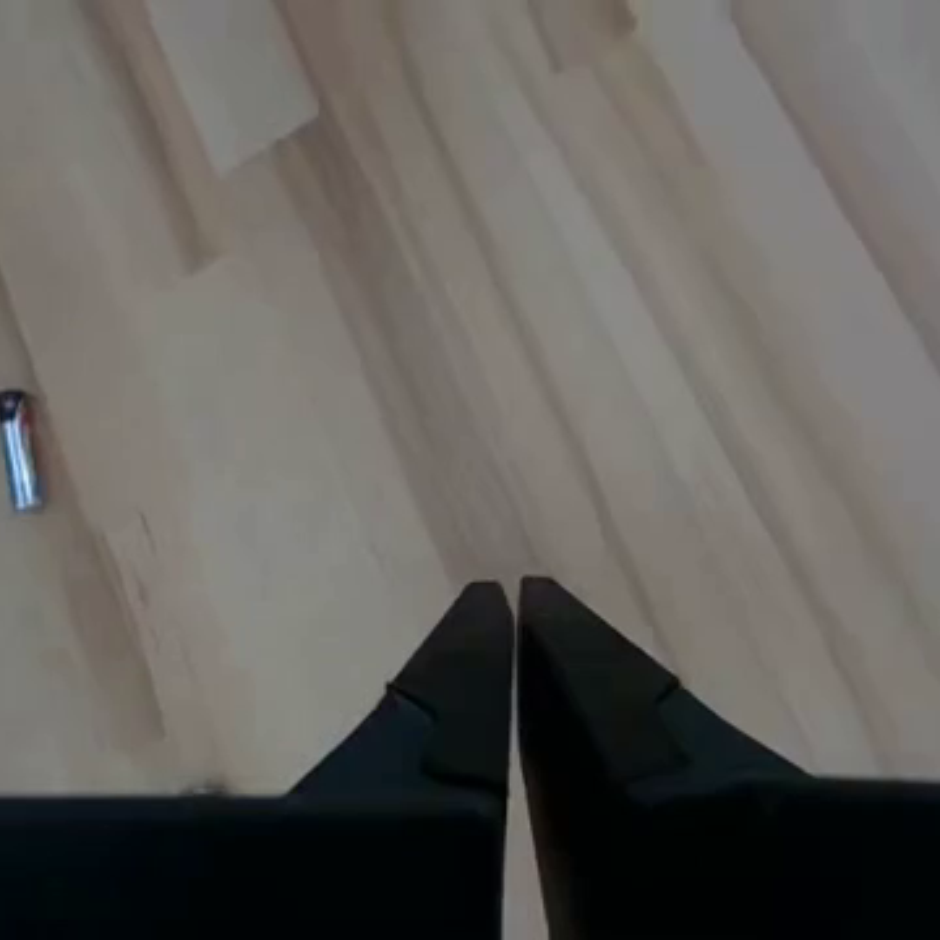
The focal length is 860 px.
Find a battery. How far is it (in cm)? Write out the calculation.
Location: (16, 421)
Edges: (12, 389), (26, 511)
Apparent size = sqrt((26 - 12)^2 + (511 - 389)^2) = 123 px
True size: about 4.4 cm
Depth = focal length * true size / apparent size = 860 * 4.4 / 123 = 30.8 cm
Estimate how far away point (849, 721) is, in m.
0.225
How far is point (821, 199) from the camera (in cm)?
23.2
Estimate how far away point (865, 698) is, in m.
0.224
